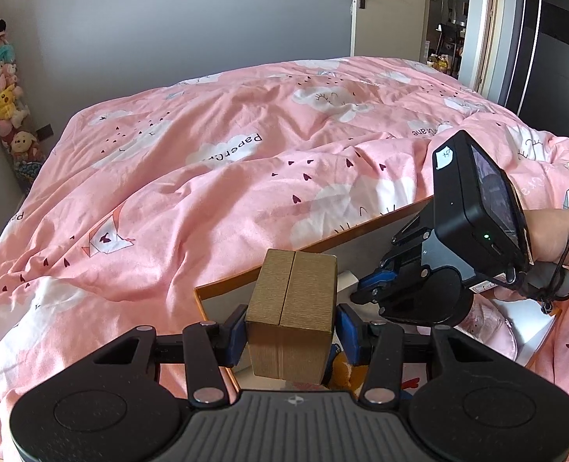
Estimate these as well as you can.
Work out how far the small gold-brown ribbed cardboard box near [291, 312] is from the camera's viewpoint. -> 0.133 metres
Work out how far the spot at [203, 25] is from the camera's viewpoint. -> 1.465 metres
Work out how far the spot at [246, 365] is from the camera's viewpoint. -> 0.274 metres
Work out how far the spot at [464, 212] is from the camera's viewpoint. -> 0.126 metres
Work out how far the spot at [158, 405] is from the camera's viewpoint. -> 0.052 metres
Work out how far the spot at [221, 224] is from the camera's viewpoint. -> 0.382 metres
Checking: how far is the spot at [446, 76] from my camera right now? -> 1.084 metres
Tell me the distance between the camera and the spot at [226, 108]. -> 0.630 metres
